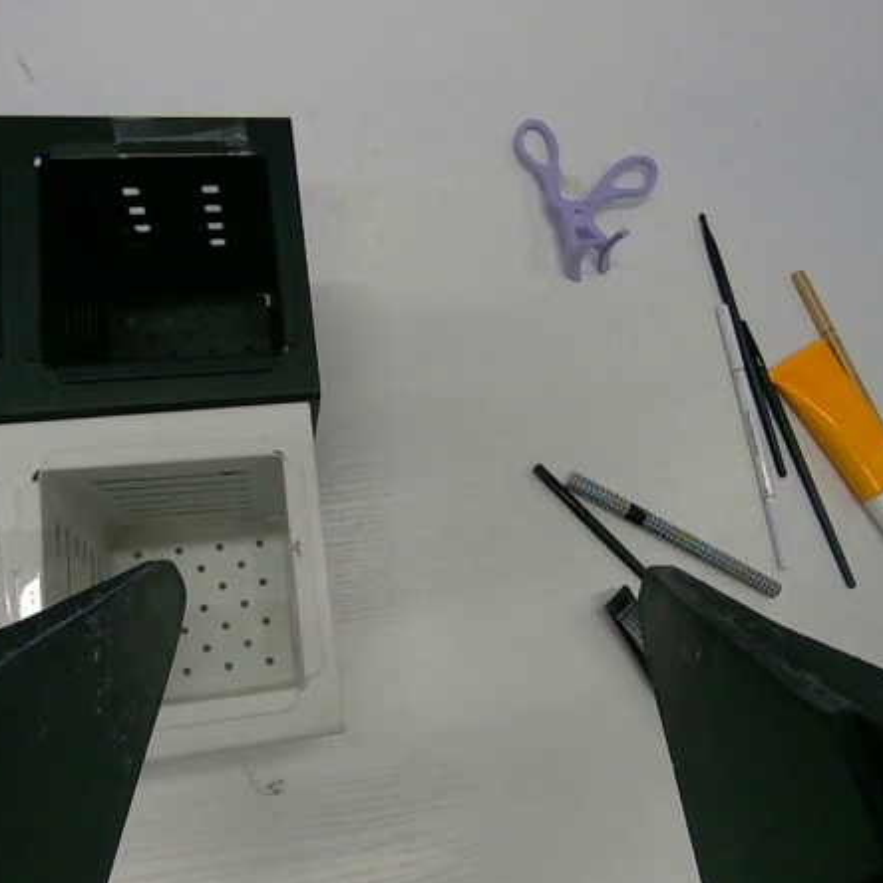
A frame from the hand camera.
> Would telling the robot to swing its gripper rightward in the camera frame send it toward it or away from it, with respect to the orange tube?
Toward it
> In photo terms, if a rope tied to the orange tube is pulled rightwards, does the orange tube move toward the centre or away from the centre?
Away from the centre
